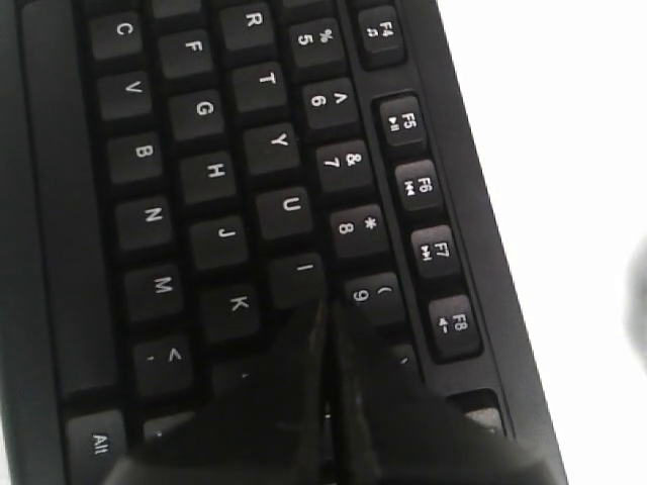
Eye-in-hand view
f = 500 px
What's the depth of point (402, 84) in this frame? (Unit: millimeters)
The depth is 145 mm.
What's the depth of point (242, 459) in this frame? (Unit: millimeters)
The depth is 53 mm.
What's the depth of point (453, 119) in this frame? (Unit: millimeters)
The depth is 143 mm.
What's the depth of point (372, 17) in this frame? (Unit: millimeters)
The depth is 146 mm.
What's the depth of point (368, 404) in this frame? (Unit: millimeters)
The depth is 71 mm.
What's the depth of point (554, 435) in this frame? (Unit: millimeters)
The depth is 130 mm.
